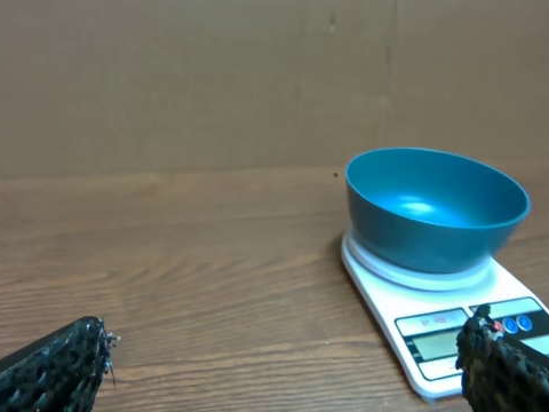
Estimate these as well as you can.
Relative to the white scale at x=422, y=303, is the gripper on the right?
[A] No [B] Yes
[A]
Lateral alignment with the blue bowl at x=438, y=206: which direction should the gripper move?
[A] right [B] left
[A]
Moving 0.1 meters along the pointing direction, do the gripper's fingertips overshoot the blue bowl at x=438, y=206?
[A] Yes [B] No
[B]
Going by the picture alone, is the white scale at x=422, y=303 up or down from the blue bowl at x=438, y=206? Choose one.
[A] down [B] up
[A]
